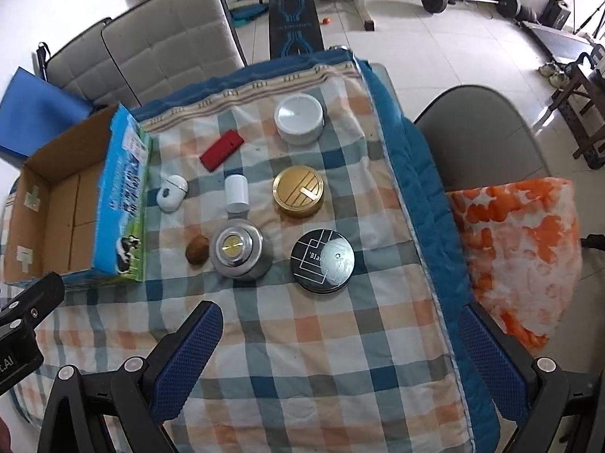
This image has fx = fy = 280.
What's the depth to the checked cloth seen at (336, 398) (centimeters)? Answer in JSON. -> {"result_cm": 27}
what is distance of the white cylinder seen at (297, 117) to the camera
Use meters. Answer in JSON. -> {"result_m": 0.35}
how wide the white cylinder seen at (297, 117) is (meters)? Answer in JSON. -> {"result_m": 0.06}
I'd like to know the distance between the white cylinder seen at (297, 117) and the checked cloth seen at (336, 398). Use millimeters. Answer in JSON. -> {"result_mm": 348}
